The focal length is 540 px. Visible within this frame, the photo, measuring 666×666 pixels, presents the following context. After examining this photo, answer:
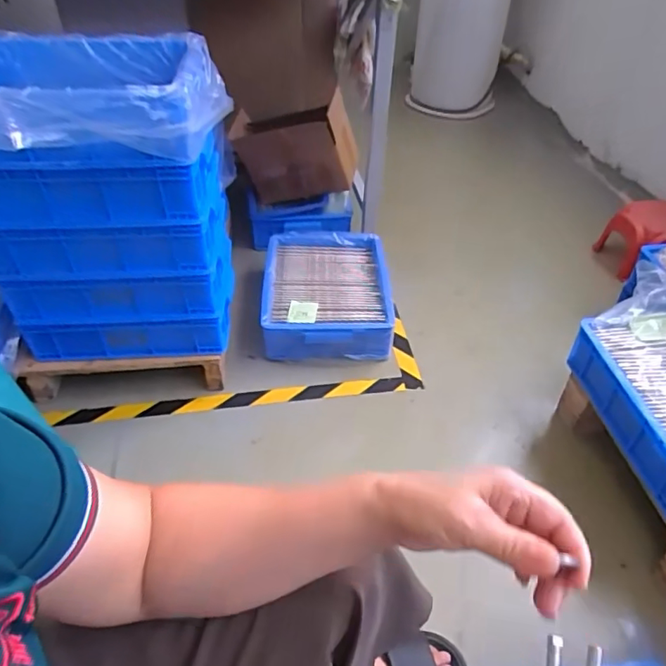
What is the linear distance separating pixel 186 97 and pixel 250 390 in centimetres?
62.6

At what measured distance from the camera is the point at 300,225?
1667mm

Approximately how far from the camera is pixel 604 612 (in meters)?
0.92

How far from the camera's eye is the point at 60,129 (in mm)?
843

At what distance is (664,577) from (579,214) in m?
1.60

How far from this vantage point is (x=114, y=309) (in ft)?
3.58

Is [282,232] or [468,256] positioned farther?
[468,256]

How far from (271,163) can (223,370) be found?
0.74 m

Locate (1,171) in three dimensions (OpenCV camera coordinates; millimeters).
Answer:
(-531, -254, 904)

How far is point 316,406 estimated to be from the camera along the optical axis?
1213mm

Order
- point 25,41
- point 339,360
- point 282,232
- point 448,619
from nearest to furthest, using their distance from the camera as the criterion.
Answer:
1. point 448,619
2. point 25,41
3. point 339,360
4. point 282,232

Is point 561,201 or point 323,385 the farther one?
point 561,201

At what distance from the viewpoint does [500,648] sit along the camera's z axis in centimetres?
82.5

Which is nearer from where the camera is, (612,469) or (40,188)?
(40,188)

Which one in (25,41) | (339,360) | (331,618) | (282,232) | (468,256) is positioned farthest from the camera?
(468,256)

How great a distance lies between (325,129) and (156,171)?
2.350 feet

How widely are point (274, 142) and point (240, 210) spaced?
1.352 ft

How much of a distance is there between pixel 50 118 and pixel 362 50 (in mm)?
1269

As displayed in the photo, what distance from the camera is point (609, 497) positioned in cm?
106.2

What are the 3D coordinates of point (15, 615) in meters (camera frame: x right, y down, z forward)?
(-0.158, 0.141, 0.261)

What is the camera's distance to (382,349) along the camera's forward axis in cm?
131.1

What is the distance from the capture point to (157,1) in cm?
180.2

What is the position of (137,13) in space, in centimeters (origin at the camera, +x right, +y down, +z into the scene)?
(-62.8, -101.8, 184.8)
